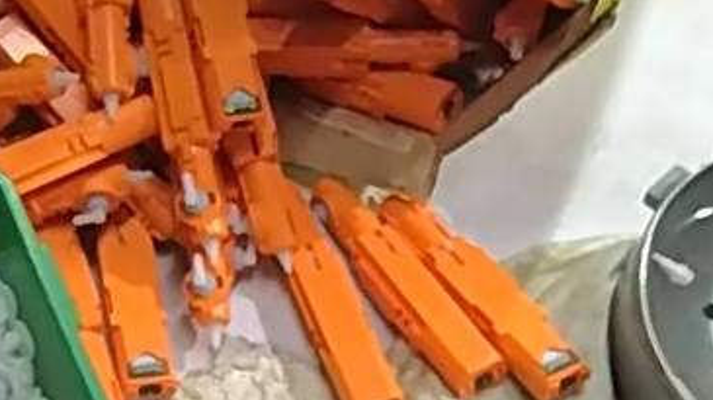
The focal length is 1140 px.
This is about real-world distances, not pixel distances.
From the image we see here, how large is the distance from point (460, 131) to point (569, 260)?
0.082 metres

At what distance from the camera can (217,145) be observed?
47.6 cm

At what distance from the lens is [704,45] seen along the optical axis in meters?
0.638

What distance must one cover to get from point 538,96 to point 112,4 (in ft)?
0.769

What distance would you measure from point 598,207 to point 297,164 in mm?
143

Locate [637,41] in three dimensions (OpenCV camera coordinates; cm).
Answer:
(14.6, -8.3, 63.4)

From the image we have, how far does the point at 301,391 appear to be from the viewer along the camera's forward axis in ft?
1.539

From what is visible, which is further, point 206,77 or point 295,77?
point 295,77

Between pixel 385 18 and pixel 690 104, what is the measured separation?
189 mm

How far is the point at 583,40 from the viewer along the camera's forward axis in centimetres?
43.2

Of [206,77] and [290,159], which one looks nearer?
[206,77]

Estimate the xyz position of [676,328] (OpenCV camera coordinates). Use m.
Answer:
(0.125, 0.051, 0.478)

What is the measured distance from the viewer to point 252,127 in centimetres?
47.2

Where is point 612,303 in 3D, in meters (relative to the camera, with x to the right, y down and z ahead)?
(0.103, 0.043, 0.490)

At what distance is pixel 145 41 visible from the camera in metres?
0.468

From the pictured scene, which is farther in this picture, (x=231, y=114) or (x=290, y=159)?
(x=290, y=159)

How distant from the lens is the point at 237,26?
1.535ft

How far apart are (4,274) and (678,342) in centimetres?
26.9

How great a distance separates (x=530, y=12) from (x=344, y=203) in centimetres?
11.2

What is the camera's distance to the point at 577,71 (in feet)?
2.020

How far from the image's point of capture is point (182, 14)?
1.542 feet
